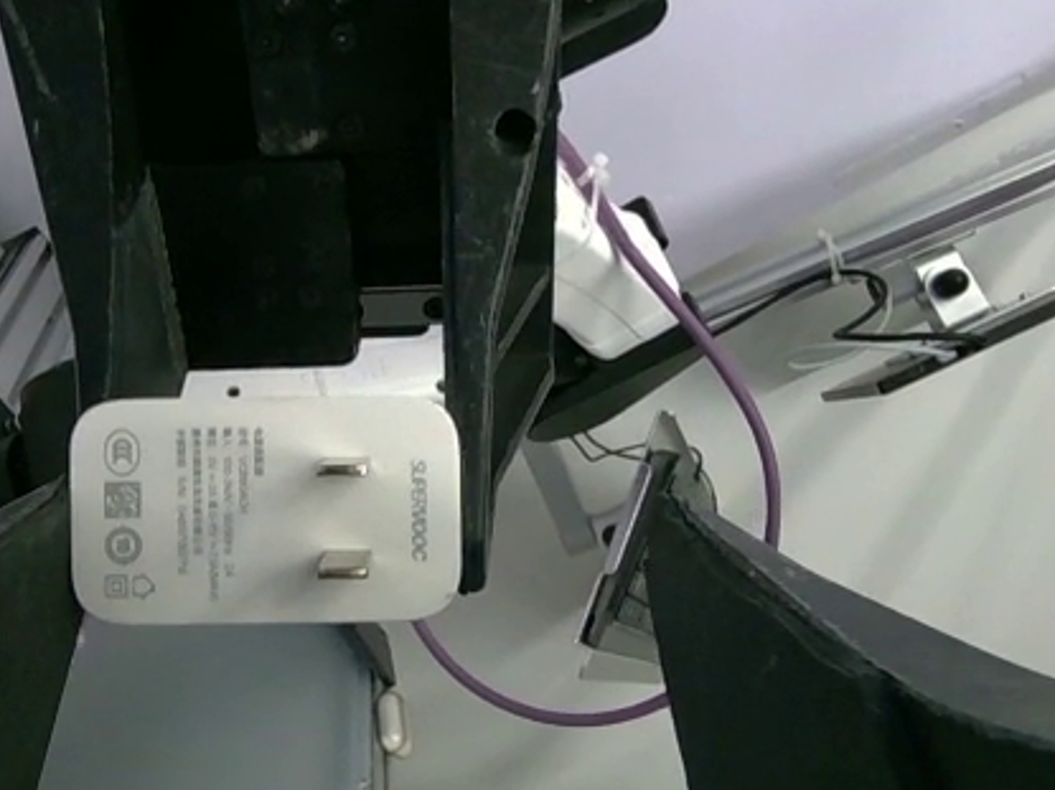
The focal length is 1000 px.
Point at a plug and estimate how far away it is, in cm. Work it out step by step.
Location: (265, 514)
Edge pixels: (71, 512), (457, 507)
Size in the image = √((457 - 71)² + (512 - 507)²) = 386 px
Actual size ≈ 5.3 cm
Distance = focal length · actual size / size in the image = 1000 · 5.3 / 386 = 13.7 cm
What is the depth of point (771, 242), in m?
0.815
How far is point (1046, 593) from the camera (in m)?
1.160
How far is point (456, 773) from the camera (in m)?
1.252
